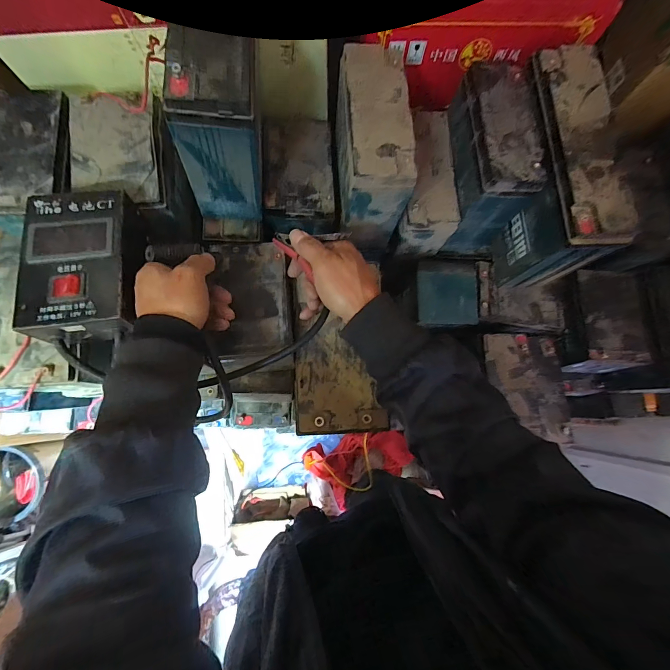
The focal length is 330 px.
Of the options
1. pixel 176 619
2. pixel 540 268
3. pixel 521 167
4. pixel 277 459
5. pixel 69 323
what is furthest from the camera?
pixel 277 459

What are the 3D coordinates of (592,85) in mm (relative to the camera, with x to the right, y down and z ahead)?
(301, -291, 386)

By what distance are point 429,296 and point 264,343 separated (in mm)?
260

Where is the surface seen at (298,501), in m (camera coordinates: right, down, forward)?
(-0.136, 0.623, 1.237)

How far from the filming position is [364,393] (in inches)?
16.21

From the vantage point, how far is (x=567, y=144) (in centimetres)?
37.5

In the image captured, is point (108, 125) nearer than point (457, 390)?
No

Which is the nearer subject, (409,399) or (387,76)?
(409,399)

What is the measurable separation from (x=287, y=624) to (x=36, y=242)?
1.402 ft

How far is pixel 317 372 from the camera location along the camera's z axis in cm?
41.6

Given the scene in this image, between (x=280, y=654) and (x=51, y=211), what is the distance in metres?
0.45

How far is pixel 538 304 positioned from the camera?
52.0 cm

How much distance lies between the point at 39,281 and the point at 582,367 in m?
0.70

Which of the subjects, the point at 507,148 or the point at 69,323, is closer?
the point at 69,323

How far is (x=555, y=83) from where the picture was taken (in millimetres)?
392

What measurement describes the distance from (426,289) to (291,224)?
8.61 inches

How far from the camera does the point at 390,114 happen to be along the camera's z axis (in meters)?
0.37

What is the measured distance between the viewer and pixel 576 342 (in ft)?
1.66

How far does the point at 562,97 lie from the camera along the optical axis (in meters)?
0.39

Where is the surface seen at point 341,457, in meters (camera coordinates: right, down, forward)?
(0.026, 0.473, 1.278)

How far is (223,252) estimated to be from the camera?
41.4 centimetres

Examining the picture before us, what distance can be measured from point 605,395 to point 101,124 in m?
0.84

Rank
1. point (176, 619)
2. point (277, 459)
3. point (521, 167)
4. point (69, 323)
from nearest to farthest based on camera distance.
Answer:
point (176, 619)
point (69, 323)
point (521, 167)
point (277, 459)
